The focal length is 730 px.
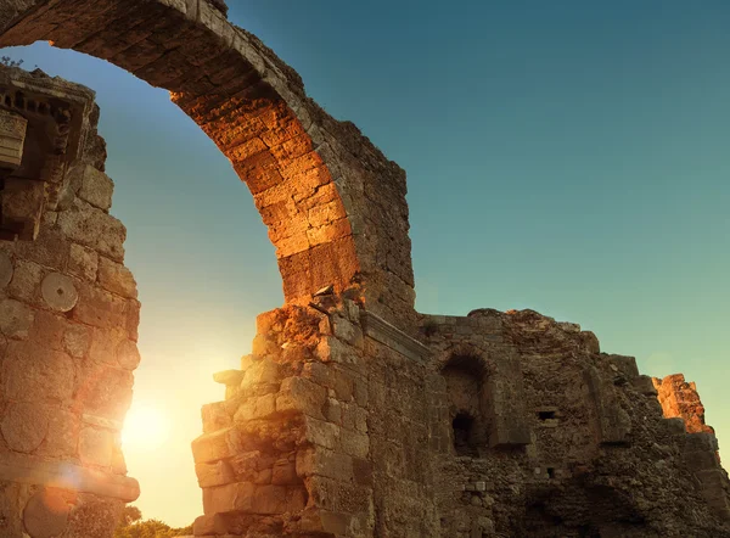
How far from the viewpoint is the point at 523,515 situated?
8.80 meters

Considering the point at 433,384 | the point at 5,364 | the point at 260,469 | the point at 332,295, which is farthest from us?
the point at 433,384

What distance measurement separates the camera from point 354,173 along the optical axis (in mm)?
8023

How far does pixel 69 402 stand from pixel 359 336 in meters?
3.48

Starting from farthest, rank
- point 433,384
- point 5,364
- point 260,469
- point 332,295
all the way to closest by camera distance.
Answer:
point 433,384 → point 332,295 → point 260,469 → point 5,364

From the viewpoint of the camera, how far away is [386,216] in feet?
27.1

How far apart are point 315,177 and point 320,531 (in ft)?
11.9

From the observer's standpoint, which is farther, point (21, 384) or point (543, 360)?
point (543, 360)

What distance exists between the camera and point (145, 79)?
23.2 feet

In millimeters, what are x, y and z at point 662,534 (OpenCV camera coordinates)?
(3693, 3301, 9031)

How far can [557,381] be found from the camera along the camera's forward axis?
9.79 metres

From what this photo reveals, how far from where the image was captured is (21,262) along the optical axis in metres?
3.79

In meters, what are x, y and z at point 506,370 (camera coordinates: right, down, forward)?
(1.87, 1.34, 9.59)

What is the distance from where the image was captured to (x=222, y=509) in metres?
6.02

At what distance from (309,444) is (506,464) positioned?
3960 millimetres

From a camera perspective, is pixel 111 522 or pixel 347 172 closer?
pixel 111 522

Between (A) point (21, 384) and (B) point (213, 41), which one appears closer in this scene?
(A) point (21, 384)

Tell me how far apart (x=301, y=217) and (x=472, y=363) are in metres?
3.30

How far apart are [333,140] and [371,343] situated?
230cm

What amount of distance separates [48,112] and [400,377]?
517 cm

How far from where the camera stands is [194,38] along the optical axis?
21.4 ft

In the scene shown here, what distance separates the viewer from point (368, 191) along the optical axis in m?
8.11

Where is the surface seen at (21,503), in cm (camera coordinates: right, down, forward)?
(-161, 109, 340)
